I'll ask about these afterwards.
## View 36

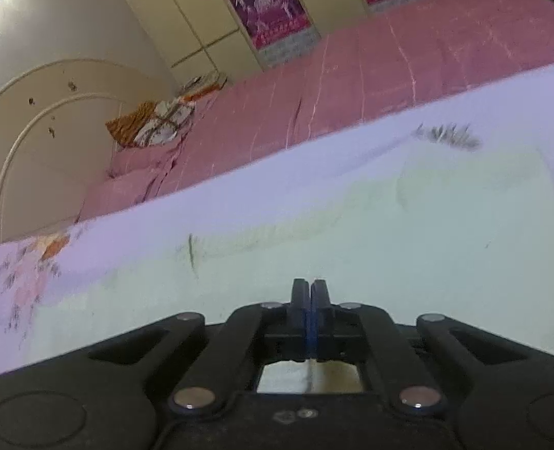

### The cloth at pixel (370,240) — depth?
24.1 cm or so.

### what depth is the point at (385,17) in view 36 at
The point at (385,17) in view 36 sits about 146.6 cm away.

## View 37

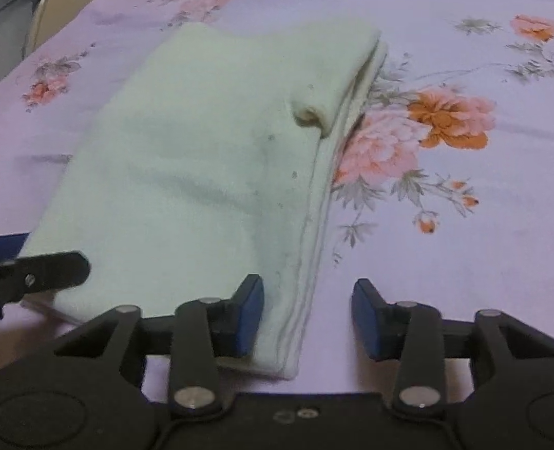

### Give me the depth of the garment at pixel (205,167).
20.2 cm, roughly.

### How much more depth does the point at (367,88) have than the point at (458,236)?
The gap is 7.5 cm.

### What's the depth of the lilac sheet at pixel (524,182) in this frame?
About 17.0 cm from the camera.

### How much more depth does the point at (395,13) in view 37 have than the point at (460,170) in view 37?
Just about 12.7 cm.

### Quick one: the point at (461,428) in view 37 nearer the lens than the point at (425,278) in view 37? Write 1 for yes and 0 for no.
1

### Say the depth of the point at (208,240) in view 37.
About 18.4 cm from the camera.

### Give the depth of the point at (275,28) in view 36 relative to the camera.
It's 214.2 cm away.

